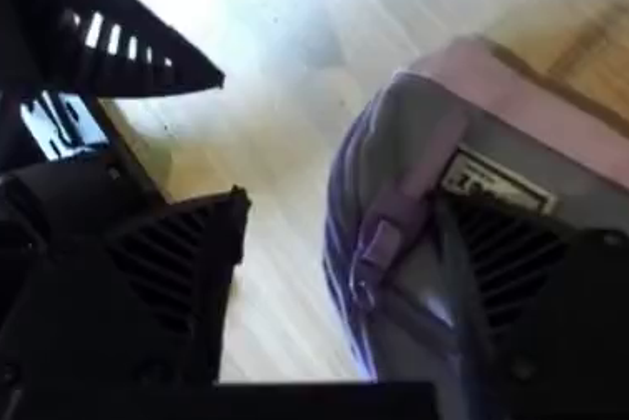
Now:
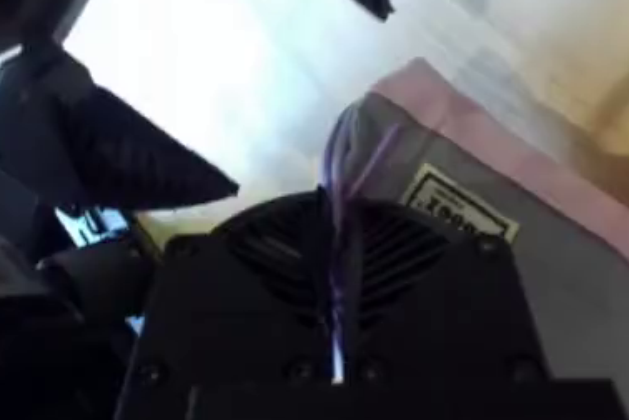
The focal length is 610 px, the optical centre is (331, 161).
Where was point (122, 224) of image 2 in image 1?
[100, 137]
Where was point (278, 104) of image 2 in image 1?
[304, 1]
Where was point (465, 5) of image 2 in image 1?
out of view
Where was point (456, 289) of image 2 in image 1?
on the gripper
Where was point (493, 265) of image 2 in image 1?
on the gripper
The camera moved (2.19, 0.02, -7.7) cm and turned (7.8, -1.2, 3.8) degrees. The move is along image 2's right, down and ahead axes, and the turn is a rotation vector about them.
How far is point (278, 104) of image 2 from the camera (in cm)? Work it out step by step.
In image 1: (304, 1)
Lens distortion: small
With the camera's turn undone = (304, 1) rotated by (-7.8, 1.2, -3.8) degrees = (310, 89)
Disparity in x = 310 − 278 = 32 px
Pixels from centre = 310 − 331 = -21 px
Depth = (focal length × move right − pixels from centre × move ahead) ÷ disparity = (610 × 2.19 − (-21) × (-7.7)) ÷ 32 = (1335.9 − 161.7) ÷ 32 = 1174.2 ÷ 32 = 36.7 cm
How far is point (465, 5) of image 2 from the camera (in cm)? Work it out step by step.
In image 1: out of view, so can't triangulate
Depth by eye ≈ 29.1 cm
